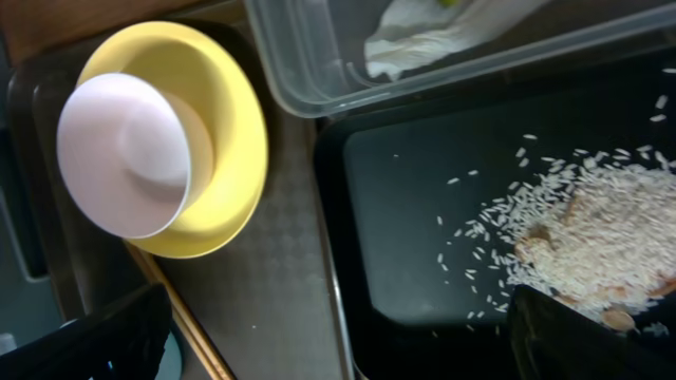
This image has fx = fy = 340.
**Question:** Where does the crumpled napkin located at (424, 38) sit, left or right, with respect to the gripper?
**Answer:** From what I can see, right.

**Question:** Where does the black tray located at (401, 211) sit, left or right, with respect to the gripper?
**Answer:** From what I can see, right.

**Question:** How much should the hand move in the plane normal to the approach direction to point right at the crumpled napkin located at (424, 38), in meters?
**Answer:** Move the gripper 0.053 meters to the right and 0.068 meters up.

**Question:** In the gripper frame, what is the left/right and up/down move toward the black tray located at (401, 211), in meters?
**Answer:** To center the black tray located at (401, 211) on the tool axis, the gripper moves 0.048 meters to the right and 0.048 meters down.

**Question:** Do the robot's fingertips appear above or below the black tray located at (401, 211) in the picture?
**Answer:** In the picture, the robot's fingertips are below the black tray located at (401, 211).

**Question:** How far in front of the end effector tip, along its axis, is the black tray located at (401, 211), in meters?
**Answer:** 0.150 meters more.

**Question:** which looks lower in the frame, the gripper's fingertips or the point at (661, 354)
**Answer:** In the frame, the point at (661, 354) appears lower than the gripper's fingertips.

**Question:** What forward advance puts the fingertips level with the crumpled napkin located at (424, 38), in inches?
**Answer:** Around 6.0 inches to go.

